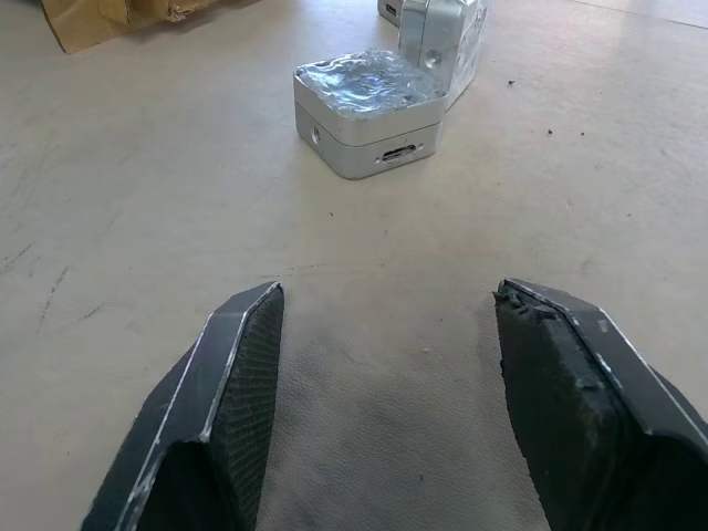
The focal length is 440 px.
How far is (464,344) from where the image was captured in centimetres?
10.4

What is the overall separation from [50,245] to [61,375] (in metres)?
0.046

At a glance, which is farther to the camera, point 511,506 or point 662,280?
point 662,280

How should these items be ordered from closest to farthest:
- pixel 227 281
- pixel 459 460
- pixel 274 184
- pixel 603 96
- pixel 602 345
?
1. pixel 602 345
2. pixel 459 460
3. pixel 227 281
4. pixel 274 184
5. pixel 603 96

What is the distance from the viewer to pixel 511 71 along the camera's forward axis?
0.200 metres

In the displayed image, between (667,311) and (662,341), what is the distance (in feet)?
0.037

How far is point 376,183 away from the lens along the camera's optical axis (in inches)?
5.70

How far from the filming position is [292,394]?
95mm

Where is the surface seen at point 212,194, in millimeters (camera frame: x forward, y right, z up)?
(140, -43, 22)

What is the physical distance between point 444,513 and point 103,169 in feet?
0.475

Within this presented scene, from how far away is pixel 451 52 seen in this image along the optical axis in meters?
0.158

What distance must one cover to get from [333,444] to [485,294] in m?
0.054

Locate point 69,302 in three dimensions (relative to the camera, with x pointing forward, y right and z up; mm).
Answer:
(111, -72, -10)

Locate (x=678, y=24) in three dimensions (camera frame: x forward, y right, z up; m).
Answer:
(0.240, 0.183, 0.133)

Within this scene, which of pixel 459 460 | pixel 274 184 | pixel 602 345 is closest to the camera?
pixel 602 345

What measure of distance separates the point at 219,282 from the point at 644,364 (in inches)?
3.66

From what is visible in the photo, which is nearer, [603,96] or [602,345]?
[602,345]

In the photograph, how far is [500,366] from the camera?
0.328 feet

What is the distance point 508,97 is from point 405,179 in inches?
2.91

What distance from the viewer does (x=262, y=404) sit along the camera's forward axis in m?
0.083

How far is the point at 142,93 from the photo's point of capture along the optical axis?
182 millimetres

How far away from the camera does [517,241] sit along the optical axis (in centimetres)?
12.7
